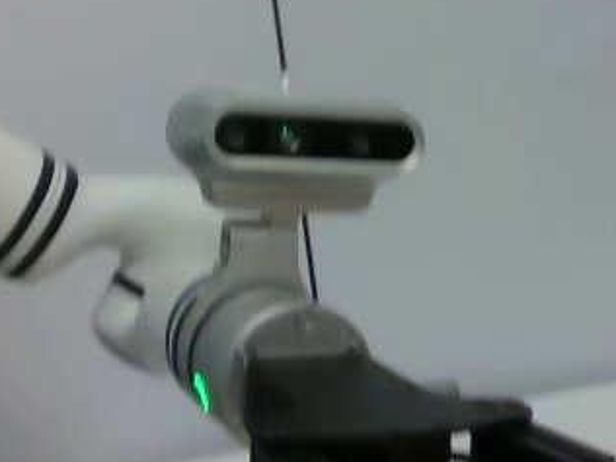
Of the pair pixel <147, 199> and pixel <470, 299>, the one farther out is pixel <470, 299>.
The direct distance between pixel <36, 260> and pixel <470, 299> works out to 42.6 cm.
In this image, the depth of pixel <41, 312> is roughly 87.3 cm.
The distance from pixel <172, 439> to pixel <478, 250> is 26.5 cm.
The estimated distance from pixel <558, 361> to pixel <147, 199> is 45.7 cm.
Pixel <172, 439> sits 89.2 cm from the camera.
